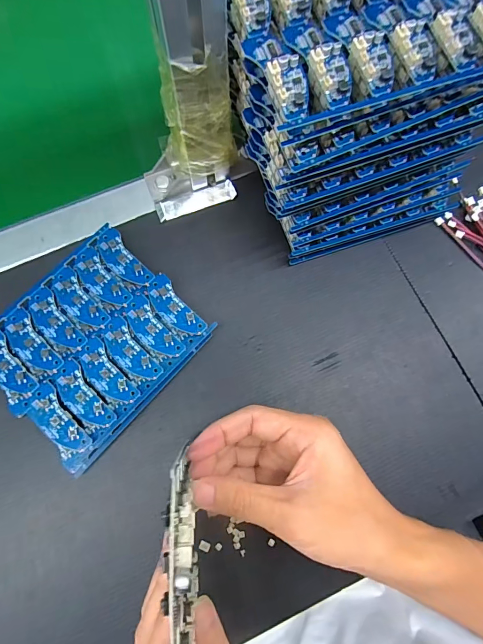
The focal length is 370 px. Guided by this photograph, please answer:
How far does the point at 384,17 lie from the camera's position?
0.232m

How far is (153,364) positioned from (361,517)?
192mm

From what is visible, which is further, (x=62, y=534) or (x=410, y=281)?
(x=410, y=281)

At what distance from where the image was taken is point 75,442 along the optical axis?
0.290 metres

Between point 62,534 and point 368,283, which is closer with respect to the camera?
point 62,534

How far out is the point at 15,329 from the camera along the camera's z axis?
31.1cm

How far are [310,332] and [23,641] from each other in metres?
0.333

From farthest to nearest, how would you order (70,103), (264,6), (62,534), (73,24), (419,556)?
(70,103), (73,24), (62,534), (264,6), (419,556)

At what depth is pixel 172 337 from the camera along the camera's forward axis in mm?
313

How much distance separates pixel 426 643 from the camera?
0.300 meters

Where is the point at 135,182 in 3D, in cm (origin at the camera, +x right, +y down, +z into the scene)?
(-10.5, -13.7, 37.3)

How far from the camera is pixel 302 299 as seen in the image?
1.125 feet

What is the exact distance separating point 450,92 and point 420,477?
282mm

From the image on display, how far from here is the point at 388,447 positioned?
0.310 m

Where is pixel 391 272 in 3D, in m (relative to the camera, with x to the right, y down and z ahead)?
(0.141, -0.045, 0.352)

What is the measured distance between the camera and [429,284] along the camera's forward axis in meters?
0.350

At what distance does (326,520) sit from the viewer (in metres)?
0.187

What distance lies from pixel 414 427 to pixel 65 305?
0.319 meters

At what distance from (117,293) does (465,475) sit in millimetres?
333

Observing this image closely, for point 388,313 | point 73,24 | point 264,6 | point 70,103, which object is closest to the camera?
point 264,6

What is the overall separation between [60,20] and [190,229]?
697 millimetres

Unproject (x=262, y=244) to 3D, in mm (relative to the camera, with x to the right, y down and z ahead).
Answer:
(20, -72, 355)

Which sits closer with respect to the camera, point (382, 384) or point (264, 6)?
point (264, 6)
